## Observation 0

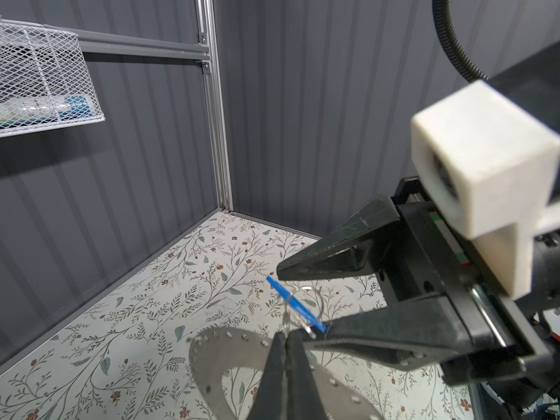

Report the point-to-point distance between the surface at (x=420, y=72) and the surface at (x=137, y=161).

661 millimetres

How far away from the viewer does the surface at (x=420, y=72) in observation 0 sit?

493 millimetres

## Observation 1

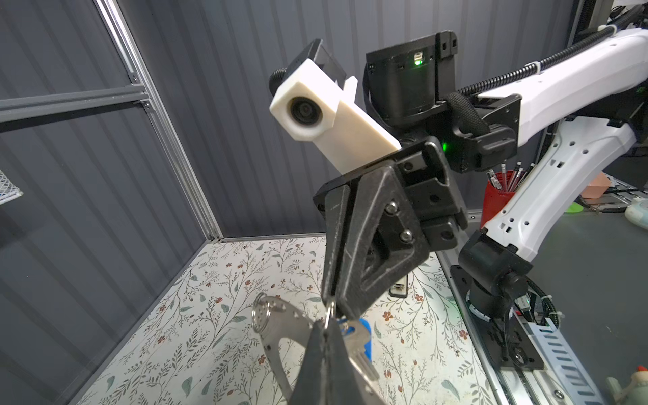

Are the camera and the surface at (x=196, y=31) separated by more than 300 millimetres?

yes

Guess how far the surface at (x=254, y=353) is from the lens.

433 millimetres

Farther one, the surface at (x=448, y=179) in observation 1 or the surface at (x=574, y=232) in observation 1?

the surface at (x=574, y=232) in observation 1

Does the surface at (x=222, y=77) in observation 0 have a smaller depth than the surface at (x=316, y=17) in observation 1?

no

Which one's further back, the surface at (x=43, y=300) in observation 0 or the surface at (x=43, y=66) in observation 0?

the surface at (x=43, y=300) in observation 0

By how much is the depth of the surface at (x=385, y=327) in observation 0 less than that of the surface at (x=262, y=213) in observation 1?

673 millimetres

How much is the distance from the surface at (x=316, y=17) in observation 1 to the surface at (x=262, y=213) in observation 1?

536 millimetres

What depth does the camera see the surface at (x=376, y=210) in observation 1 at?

130 millimetres

